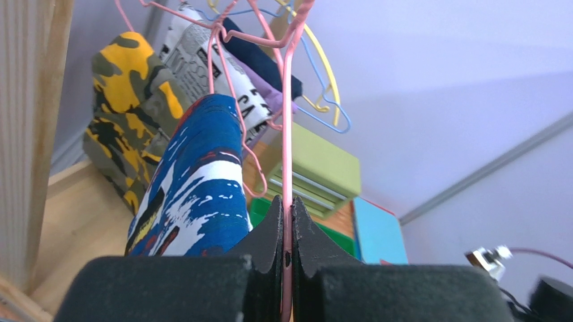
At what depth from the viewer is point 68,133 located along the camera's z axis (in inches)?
24.82

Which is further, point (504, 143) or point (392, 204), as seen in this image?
point (392, 204)

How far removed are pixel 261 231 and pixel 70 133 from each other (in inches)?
29.18

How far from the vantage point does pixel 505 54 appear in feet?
2.726

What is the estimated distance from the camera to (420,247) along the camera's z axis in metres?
1.198

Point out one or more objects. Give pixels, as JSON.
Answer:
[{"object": "pink hanger", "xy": [288, 120]}]

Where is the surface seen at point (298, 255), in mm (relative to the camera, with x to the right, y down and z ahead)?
(2, 25, 78)

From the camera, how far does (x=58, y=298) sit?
482 mm

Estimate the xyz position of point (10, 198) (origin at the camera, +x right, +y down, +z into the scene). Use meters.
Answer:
(-0.274, 0.034, 0.281)

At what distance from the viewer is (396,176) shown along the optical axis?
3.801 ft

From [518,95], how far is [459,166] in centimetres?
30.9

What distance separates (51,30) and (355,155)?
1.010 metres

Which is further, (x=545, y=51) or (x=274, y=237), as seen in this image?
(x=545, y=51)

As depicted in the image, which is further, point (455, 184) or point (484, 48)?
point (455, 184)

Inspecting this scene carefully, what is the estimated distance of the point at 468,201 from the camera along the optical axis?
1.112m

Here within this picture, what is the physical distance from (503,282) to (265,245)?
3.592 ft

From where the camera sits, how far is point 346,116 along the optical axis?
937 mm

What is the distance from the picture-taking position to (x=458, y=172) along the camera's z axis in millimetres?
1128
